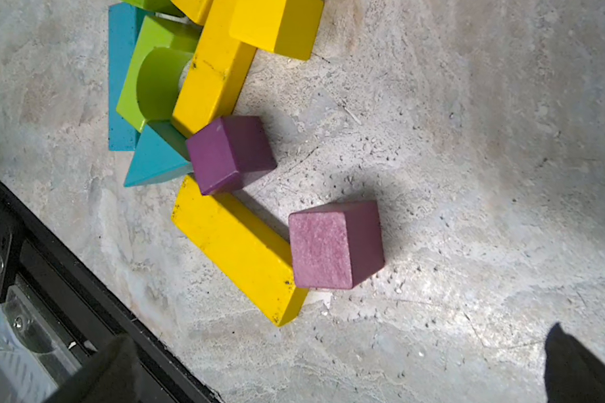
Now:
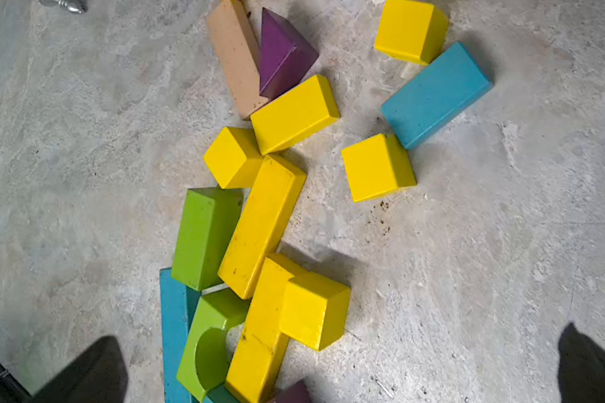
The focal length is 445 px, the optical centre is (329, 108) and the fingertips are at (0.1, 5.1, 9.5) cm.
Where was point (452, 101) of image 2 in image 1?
out of view
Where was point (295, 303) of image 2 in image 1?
out of view
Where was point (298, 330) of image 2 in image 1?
[252, 32]
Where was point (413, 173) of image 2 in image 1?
out of view
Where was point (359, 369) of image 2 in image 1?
[325, 97]
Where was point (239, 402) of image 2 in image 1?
[182, 134]
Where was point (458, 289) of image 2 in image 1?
out of view
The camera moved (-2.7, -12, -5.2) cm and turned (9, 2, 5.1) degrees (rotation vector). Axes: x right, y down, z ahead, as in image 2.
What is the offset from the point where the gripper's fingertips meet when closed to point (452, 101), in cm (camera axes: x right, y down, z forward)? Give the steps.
Same point in image 1: out of view, so can't triangulate
Estimated depth ≈ 25.2 cm
Right of the camera = (x - centre x) * depth / focal length = (452 - 329) * 25.2 / 445 = 7.0 cm
Down from the camera = (y - centre y) * depth / focal length = (101 - 108) * 25.2 / 445 = -0.4 cm
From the fingertips = (right, down, depth) - fingertips = (7.0, -0.4, 25.2) - (0.1, 5.1, 9.5) = (6.9, -5.5, 15.7) cm
Is that point where the fingertips would close? no
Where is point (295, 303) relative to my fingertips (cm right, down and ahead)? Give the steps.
Same point in image 1: out of view, so can't triangulate
Estimated depth ≈ 26.7 cm
Right of the camera ≈ -2.1 cm
Down from the camera ≈ 11.0 cm
From the fingertips = (right, down, depth) - fingertips = (-2.1, 11.0, 26.7) - (0.1, 5.1, 9.5) = (-2.2, 5.9, 17.2) cm
Is that point where the fingertips would close? no
